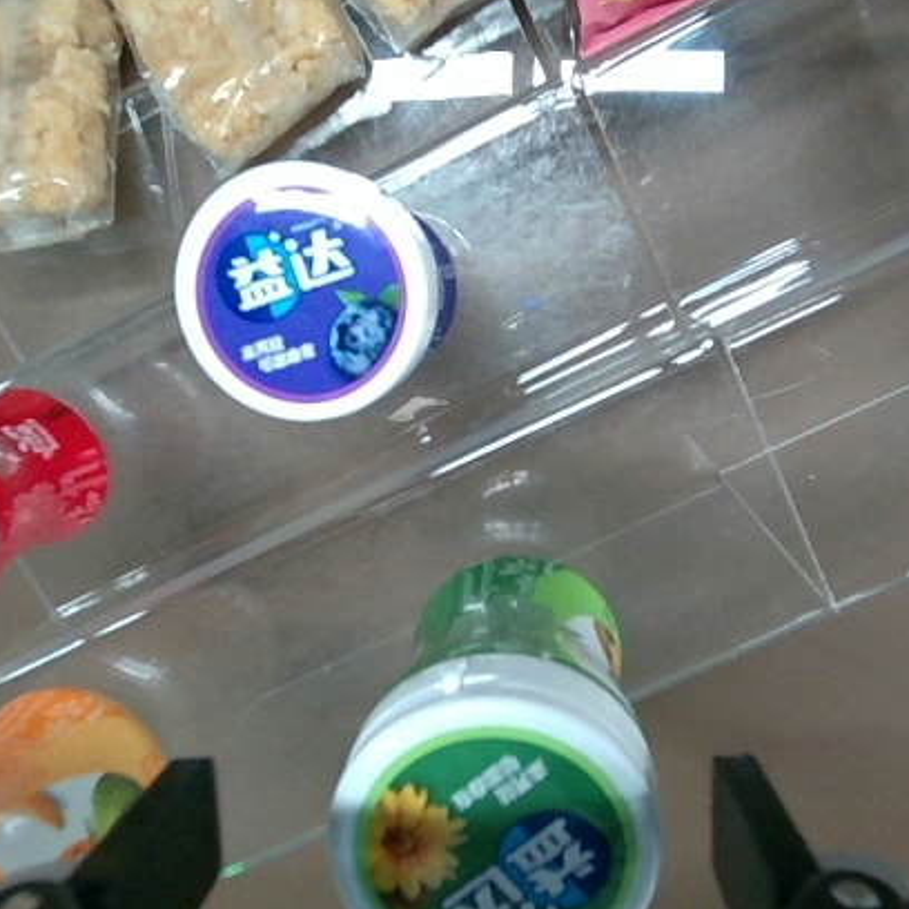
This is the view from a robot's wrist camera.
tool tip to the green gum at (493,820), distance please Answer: Looks like 19 millimeters.
